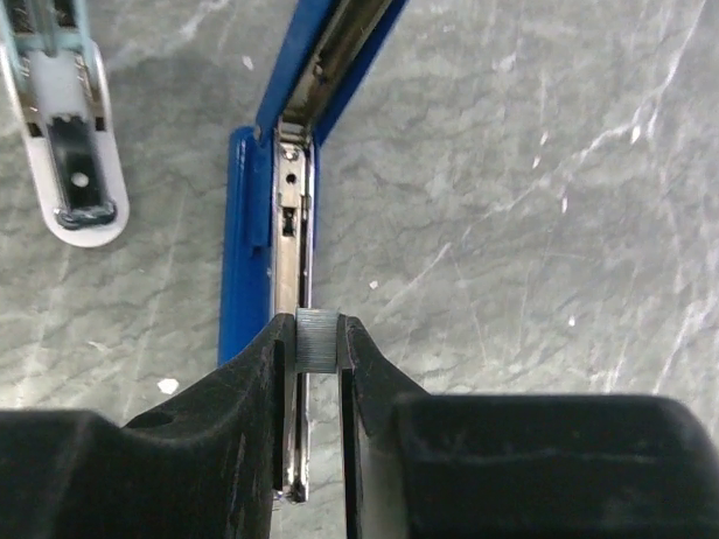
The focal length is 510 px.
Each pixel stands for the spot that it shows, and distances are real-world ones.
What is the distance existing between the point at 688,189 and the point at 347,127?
256mm

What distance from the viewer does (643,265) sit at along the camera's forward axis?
32.6cm

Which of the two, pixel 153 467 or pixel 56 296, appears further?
pixel 56 296

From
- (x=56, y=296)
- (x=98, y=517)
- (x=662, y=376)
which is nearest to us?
(x=98, y=517)

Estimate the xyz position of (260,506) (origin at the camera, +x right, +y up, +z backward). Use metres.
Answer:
(-0.016, -0.039, -0.083)

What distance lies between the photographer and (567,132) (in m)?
0.29

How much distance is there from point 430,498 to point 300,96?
0.514 ft

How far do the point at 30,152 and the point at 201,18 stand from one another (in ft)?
0.27

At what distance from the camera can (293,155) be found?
0.18 metres

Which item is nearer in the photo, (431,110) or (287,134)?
(287,134)

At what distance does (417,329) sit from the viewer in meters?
0.25

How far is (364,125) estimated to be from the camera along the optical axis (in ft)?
0.74

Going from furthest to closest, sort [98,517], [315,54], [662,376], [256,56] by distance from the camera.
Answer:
1. [662,376]
2. [256,56]
3. [315,54]
4. [98,517]

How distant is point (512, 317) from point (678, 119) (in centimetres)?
18.6

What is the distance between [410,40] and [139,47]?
0.12 meters

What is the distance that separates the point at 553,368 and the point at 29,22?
285mm

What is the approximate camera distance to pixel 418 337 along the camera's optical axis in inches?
9.71

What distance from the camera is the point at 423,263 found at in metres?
0.25

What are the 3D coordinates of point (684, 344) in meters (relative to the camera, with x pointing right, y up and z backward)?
(0.221, -0.051, -0.352)

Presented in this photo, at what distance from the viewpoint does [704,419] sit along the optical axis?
0.37 metres

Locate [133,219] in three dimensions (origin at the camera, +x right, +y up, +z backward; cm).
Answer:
(-8.4, 1.8, -18.3)

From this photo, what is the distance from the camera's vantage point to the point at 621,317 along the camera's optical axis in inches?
12.54

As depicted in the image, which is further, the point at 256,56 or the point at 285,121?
the point at 256,56
